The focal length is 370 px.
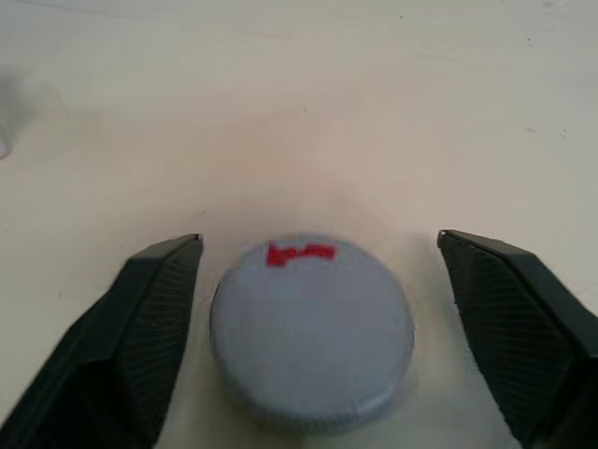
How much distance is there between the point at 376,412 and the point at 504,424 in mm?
31

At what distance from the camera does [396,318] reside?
0.076 metres

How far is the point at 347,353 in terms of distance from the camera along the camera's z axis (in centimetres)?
7.2

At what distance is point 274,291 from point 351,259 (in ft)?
0.064

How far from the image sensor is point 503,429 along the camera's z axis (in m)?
0.075

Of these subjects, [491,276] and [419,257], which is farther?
[419,257]

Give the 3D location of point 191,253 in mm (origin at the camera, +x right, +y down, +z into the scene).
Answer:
(-24, 7, 84)

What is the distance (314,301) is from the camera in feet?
0.259

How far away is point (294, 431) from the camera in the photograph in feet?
0.224

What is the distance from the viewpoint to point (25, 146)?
14.7 centimetres

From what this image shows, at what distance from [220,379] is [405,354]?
43mm

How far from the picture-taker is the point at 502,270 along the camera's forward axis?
0.071m

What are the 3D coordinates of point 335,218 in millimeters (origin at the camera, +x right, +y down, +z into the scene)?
(13, -2, 120)

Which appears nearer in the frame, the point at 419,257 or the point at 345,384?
the point at 345,384

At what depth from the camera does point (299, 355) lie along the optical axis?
0.071 m

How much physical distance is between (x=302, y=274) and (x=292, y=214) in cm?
4.1
